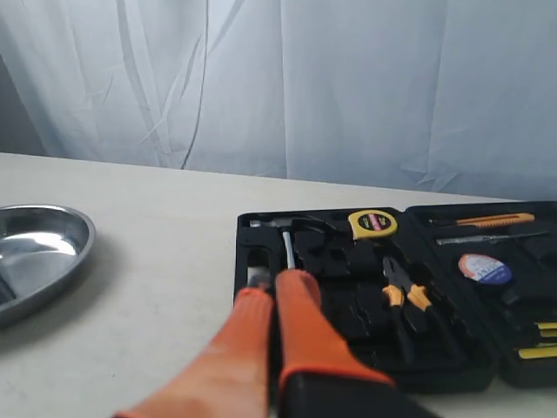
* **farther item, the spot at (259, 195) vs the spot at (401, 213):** the spot at (259, 195)
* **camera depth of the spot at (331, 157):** 765 millimeters
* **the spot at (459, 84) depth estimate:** 661 millimeters
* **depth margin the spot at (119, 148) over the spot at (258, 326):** 812 millimeters
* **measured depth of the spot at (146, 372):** 371 millimeters
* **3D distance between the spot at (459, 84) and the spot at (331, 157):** 233 millimeters
